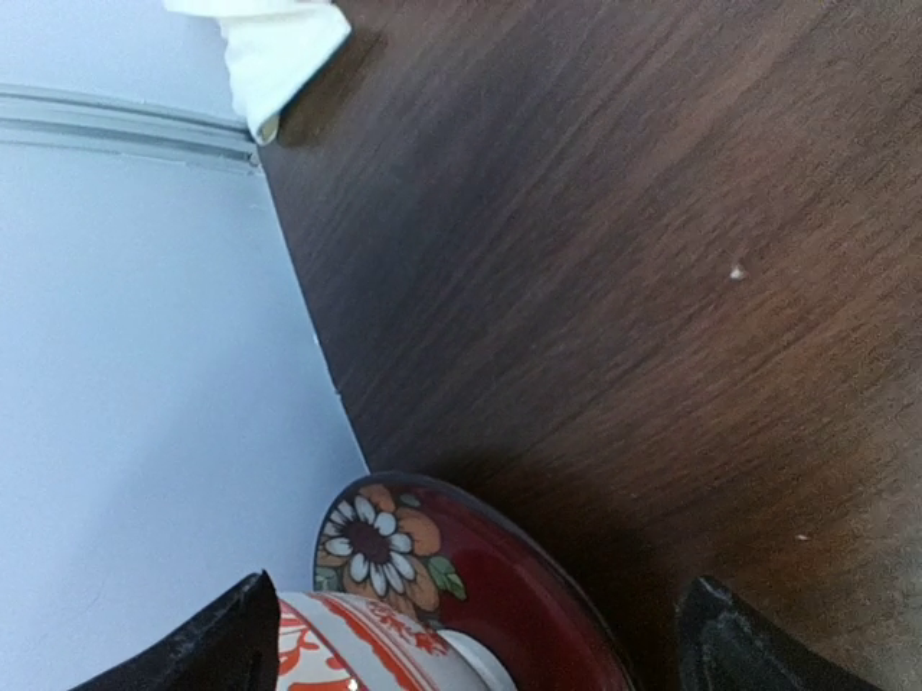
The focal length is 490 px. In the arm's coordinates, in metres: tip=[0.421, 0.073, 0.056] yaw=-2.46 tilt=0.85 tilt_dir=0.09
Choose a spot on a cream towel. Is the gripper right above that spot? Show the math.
Cream towel: at (280, 39)
Going straight down, the gripper lands at: (548, 576)
Error right in the image ≈ -0.147 m
Error up in the image ≈ 0.221 m
Image right, in the arm's axes = (cos(yaw), sin(yaw)) = (cos(-2.46), sin(-2.46)) = (-0.777, -0.630)
Image up, in the arm's axes = (-sin(yaw), cos(yaw)) = (0.630, -0.777)
Move = error right × image right + error up × image up = -0.147 × (-0.777, -0.630) + 0.221 × (0.630, -0.777) = (0.253, -0.079) m
Target = tip + move = (0.421, 0.073) + (0.253, -0.079) = (0.674, -0.006) m
Distance to move = √(0.253² + (-0.079)²) = 0.265 m
Lined up (within 0.02 m)? 0.265 ≥ 0.02, so no
